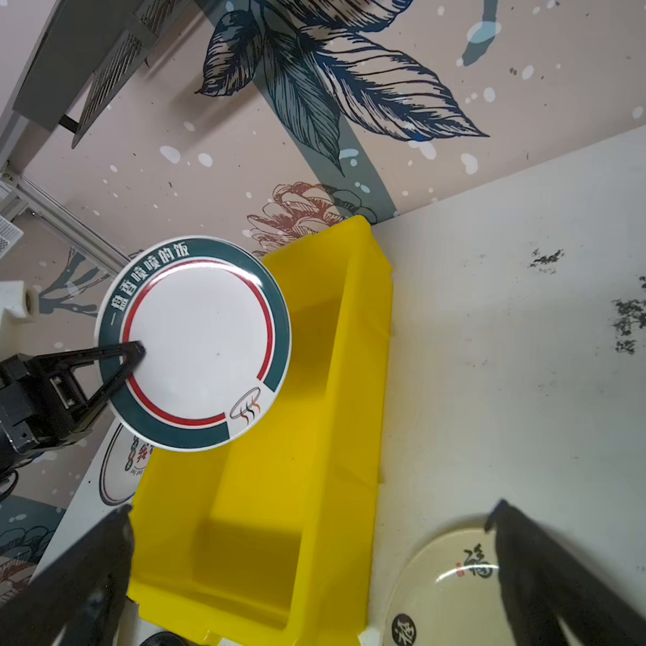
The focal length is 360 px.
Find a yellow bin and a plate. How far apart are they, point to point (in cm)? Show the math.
Yellow bin: at (253, 514), depth ~ 38.9 cm
Plate: at (196, 299), depth ~ 34.9 cm
Gap in the image plane ~ 22.0 cm
Depth gap = 38.9 - 34.9 = 4.0 cm
Total distance = sqrt(gap in the image plane**2 + depth gap**2) = sqrt(22.0**2 + 4.0**2) = 22.4 cm
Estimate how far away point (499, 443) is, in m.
0.288
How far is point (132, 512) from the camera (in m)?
0.359
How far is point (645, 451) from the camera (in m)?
0.234
